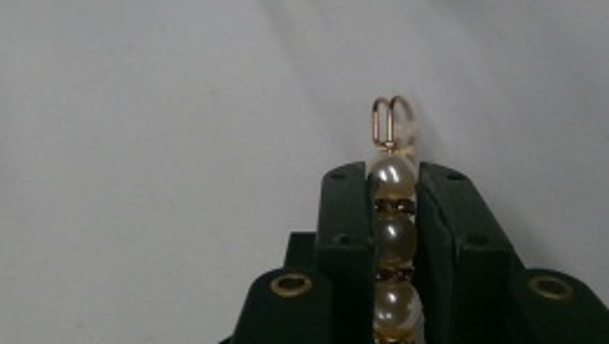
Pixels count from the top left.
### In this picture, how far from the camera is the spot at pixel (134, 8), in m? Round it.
0.16 meters

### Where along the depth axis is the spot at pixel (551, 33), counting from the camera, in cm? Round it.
13 centimeters

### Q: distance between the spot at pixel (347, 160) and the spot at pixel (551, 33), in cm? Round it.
6 centimeters

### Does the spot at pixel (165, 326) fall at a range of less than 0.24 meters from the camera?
yes

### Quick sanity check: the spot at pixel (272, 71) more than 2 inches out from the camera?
yes

